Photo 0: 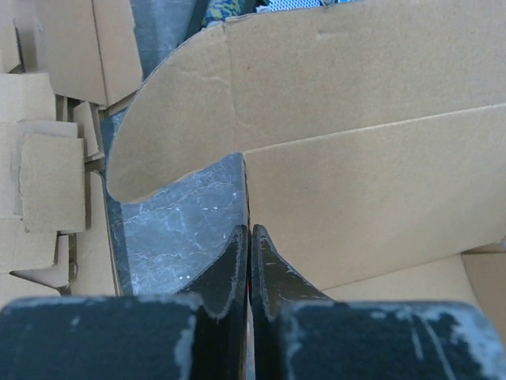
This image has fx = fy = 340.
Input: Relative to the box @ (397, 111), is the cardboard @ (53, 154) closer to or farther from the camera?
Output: Farther
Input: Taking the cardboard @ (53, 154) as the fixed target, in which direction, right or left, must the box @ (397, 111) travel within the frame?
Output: Left
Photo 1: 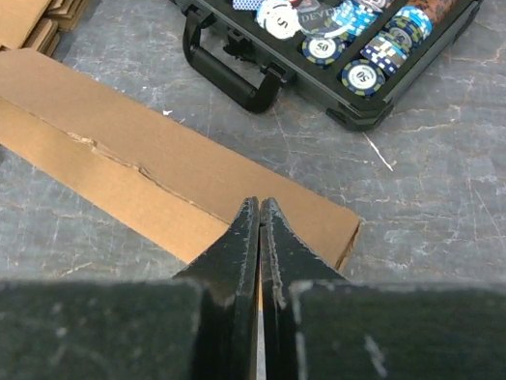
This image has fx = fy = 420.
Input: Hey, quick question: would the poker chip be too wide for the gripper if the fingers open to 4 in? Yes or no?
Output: No
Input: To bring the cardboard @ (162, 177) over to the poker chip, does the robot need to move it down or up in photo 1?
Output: Up
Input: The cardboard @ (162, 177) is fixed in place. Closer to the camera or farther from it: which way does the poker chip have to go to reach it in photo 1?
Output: Closer
